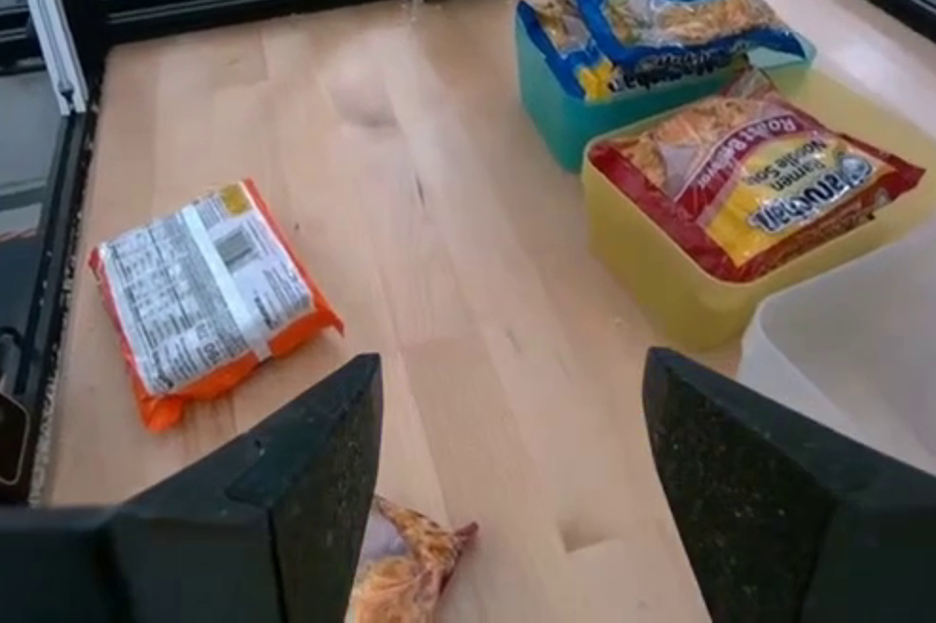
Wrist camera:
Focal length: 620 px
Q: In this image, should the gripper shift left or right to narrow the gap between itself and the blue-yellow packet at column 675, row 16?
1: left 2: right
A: 2
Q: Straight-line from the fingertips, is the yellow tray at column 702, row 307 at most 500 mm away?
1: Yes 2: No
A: 1
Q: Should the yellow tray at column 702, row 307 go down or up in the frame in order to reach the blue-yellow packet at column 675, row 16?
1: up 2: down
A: 1
